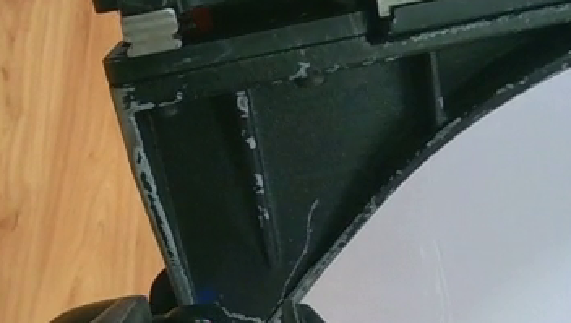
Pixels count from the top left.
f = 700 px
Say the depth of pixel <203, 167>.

~5.8 inches.

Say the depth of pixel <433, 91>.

~5.6 inches.

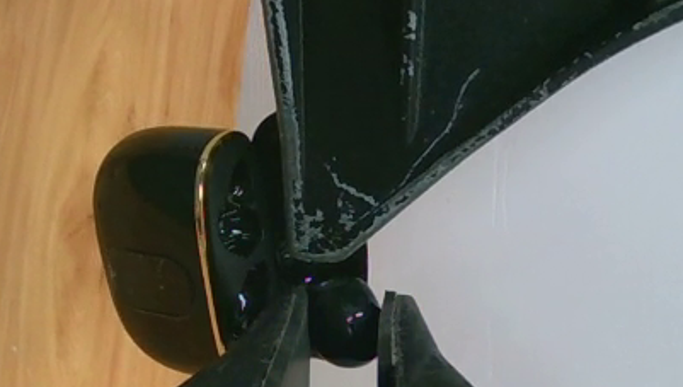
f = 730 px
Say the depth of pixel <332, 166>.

~5.6 inches.

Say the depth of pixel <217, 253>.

~5.4 inches.

